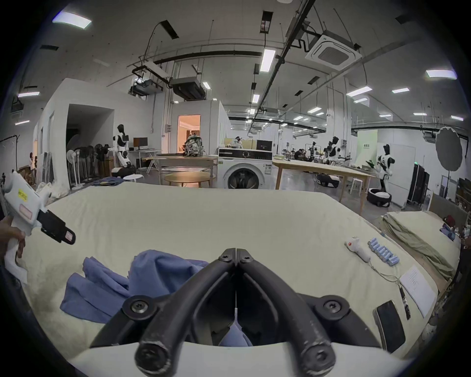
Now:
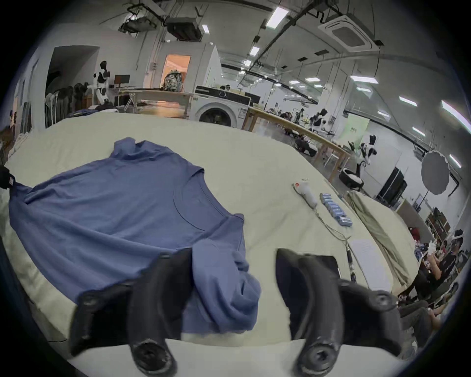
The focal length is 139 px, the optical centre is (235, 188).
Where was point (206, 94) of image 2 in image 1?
[230, 156]
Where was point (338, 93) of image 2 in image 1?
[341, 114]
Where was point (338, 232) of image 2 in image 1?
[391, 276]
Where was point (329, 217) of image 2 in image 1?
[381, 264]
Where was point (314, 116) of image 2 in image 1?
[328, 147]
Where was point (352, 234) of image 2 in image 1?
[401, 270]
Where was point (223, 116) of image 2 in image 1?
[247, 173]
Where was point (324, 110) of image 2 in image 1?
[335, 138]
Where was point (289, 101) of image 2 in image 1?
[298, 138]
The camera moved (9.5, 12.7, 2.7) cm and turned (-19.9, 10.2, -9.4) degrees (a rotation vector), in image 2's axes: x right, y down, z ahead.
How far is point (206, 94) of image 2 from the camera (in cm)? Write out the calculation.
In image 1: (230, 156)
Lens distortion: too large to triangulate
Depth by eye: about 119.2 cm
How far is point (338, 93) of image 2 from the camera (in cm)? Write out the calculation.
In image 1: (341, 114)
Lens distortion: too large to triangulate
Depth by eye: about 415.7 cm
